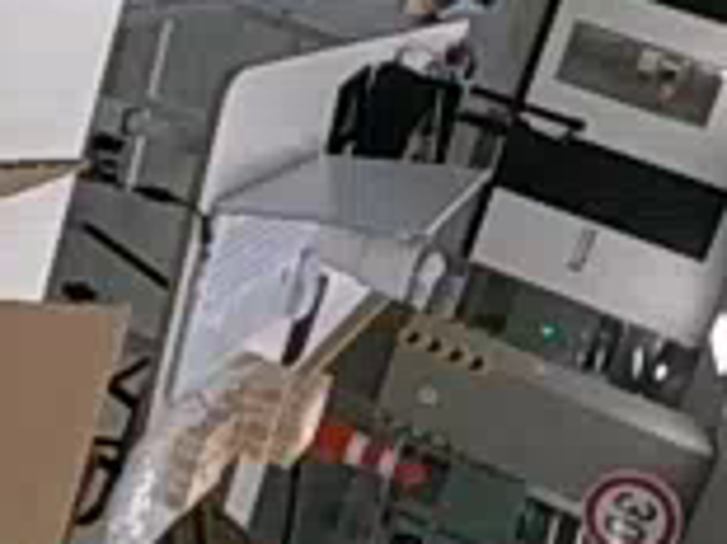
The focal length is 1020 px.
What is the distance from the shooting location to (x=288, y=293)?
144.3 centimetres

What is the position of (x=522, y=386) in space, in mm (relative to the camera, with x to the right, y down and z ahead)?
(1280, 913, 8302)

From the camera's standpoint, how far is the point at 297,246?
1419mm

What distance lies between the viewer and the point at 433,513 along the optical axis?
11.818 m

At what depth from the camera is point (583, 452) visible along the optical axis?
27.040ft

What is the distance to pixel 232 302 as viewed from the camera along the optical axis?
1224 mm

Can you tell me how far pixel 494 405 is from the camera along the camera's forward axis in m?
8.391

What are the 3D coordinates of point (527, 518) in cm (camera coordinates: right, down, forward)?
(182.1, 272.3, 1156.2)

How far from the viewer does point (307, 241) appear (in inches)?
58.18

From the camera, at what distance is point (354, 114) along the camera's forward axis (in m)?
1.474

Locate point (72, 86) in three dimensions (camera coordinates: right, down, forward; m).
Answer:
(-0.147, -0.094, 0.506)

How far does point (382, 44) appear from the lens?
1459 millimetres
